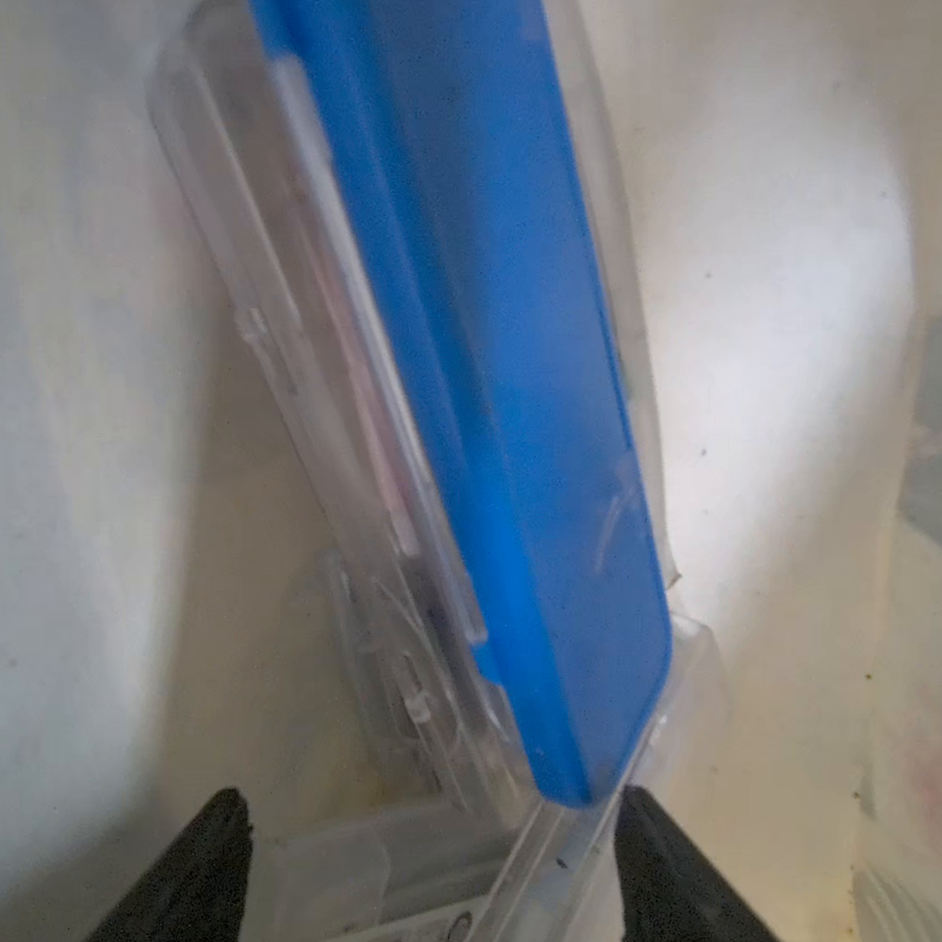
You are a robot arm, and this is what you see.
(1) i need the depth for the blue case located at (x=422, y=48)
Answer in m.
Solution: around 0.075 m
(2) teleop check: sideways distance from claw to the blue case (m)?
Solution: left by 0.001 m
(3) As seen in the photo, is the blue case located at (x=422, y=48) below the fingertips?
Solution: no
